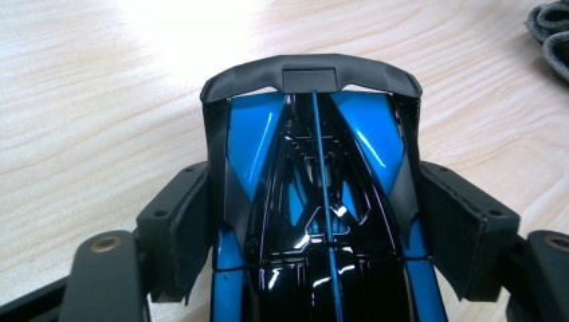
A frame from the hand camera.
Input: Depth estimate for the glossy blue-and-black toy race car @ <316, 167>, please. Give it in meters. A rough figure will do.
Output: Around 0.08m
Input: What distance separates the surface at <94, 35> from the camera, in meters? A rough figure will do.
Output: Around 0.16m
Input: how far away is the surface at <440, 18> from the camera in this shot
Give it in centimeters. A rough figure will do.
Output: Around 22cm
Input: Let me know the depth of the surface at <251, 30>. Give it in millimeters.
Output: Around 184mm
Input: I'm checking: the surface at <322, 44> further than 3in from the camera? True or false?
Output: True
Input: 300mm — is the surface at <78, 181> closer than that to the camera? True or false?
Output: True
